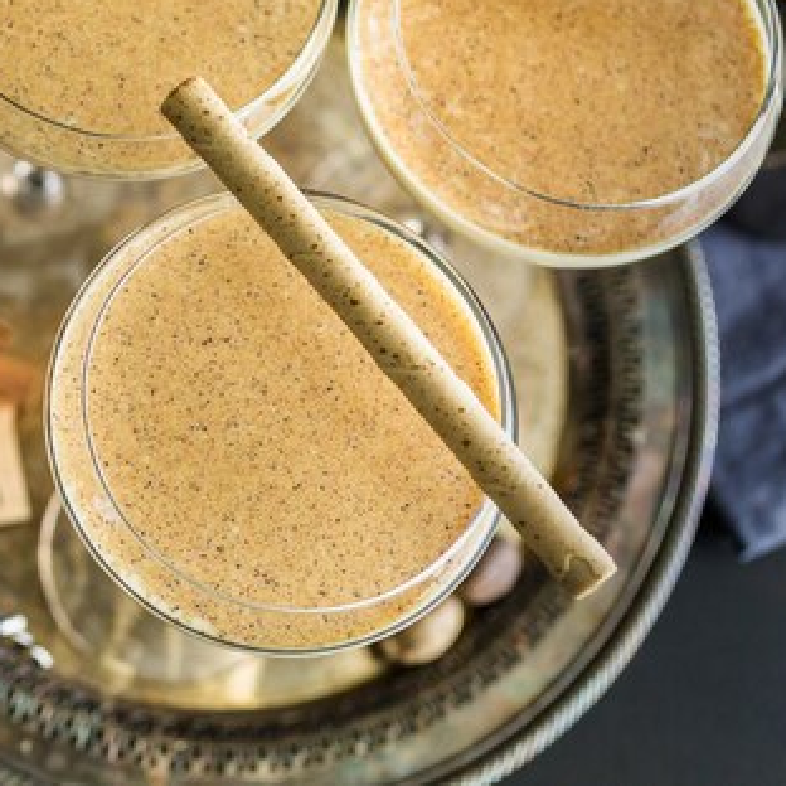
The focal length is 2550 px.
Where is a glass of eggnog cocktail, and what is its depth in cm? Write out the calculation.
Pixel: (263, 437)
Endpoints: (96, 270), (434, 603)
Size in the image = sqrt((434 - 96)^2 + (603 - 270)^2) = 474 px
True size: about 10.4 cm
Distance = focal length * true size / size in the image = 2550 * 10.4 / 474 = 55.9 cm
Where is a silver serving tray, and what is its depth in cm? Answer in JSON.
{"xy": [245, 716], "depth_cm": 64.1}
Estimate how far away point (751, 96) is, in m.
0.60
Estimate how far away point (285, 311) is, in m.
0.57
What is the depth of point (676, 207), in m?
0.58
